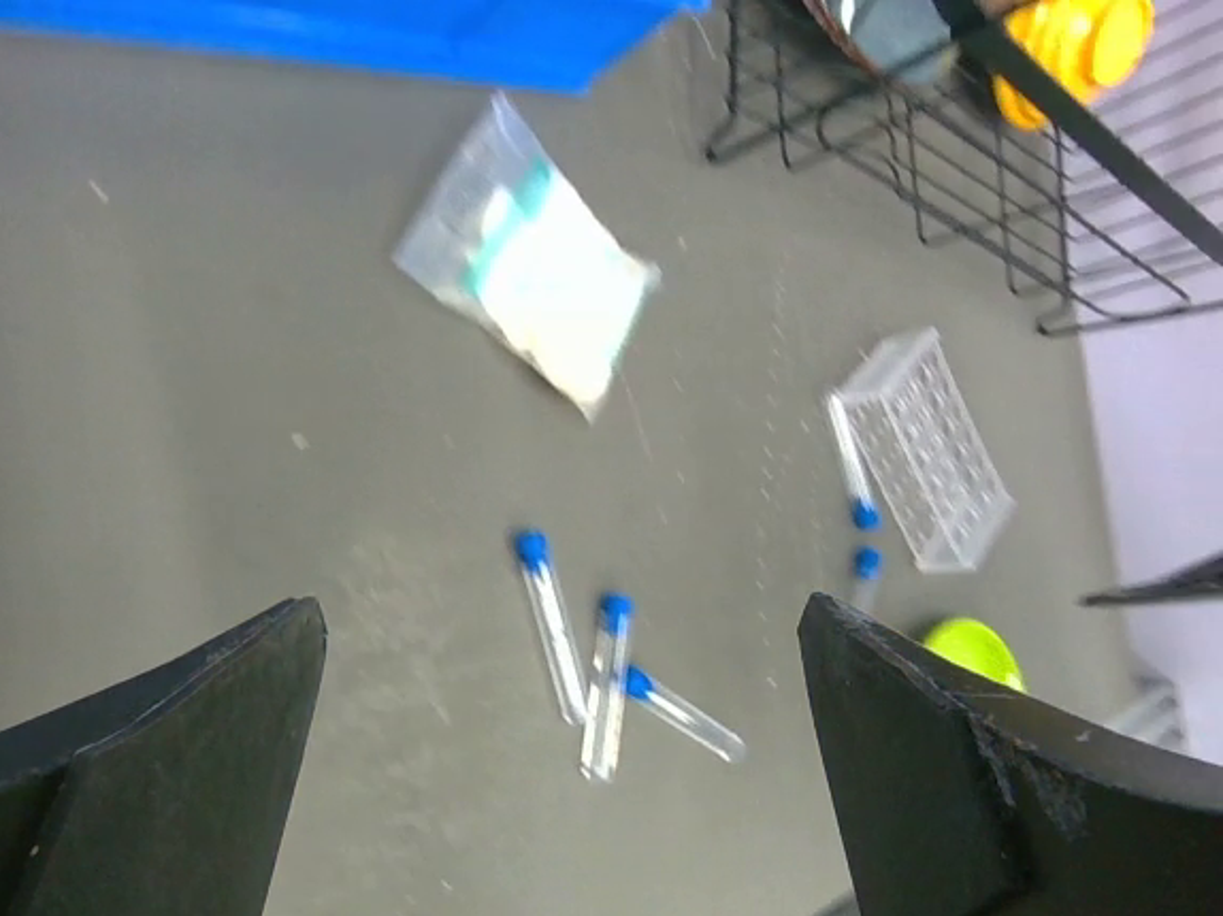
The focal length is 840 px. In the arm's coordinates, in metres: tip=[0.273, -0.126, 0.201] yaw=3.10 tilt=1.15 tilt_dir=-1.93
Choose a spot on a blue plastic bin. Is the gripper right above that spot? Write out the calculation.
Blue plastic bin: pixel (529, 43)
Spot straight below the gripper: (268, 640)
Error right in the picture ≈ 0.082 m
Error up in the picture ≈ 0.253 m
Picture right, in the arm's axes = (cos(yaw), sin(yaw)) = (cos(3.10), sin(3.10)) = (-0.999, 0.042)
Picture up, in the arm's axes = (-sin(yaw), cos(yaw)) = (-0.042, -0.999)
Move = error right * picture right + error up * picture up = 0.082 * (-0.999, 0.042) + 0.253 * (-0.042, -0.999) = (-0.093, -0.249) m
Goal = tip + move = (0.273, -0.126) + (-0.093, -0.249) = (0.180, -0.375) m
Length of the move = sqrt((-0.093)^2 + (-0.249)^2) = 0.266 m
Lined up (within 0.02 m)? 0.266 >= 0.02, so no
